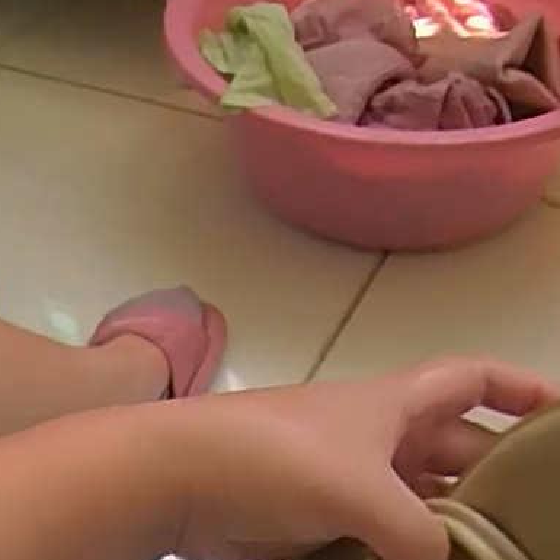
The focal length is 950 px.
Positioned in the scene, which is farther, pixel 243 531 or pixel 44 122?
pixel 44 122

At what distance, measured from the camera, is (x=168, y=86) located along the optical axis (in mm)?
1098

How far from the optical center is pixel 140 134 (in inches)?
41.82

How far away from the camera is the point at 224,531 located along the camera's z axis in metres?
0.31

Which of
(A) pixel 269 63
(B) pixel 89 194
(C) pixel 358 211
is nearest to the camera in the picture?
(A) pixel 269 63

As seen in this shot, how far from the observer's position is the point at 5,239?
0.99 meters

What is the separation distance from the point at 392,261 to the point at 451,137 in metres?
0.20

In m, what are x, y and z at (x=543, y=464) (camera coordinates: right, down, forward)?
(0.080, 0.056, 0.288)

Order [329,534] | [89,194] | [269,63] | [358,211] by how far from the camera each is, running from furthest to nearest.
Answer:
[89,194]
[358,211]
[269,63]
[329,534]

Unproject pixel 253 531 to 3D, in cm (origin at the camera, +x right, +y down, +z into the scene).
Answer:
(-0.9, 8.2, 30.6)

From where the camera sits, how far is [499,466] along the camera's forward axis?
0.30 m

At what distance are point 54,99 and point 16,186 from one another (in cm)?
14.9

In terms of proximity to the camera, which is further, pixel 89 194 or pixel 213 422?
pixel 89 194

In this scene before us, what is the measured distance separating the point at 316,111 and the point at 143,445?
532mm

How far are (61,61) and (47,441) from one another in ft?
3.04

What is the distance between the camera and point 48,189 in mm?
1032

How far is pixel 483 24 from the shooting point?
1007 mm

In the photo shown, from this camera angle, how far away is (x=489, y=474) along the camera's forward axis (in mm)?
302

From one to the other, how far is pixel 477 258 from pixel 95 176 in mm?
417

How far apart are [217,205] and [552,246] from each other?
1.094ft

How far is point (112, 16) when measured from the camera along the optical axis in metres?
1.13

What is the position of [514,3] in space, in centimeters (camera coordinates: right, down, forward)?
(24.1, -28.4, 100.3)

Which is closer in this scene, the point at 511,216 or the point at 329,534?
the point at 329,534
